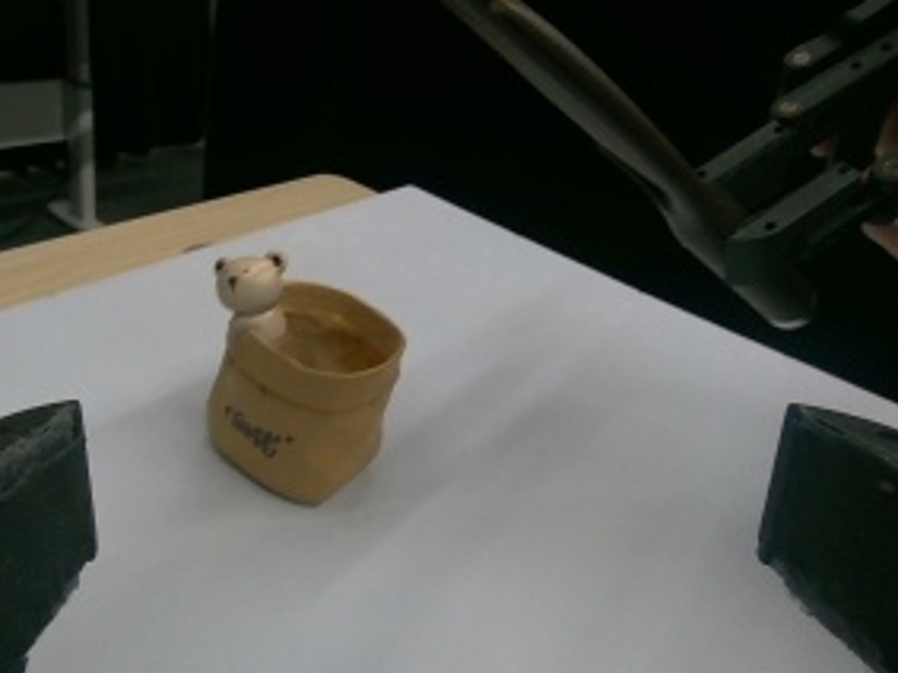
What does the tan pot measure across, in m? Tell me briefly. Close to 0.075 m.
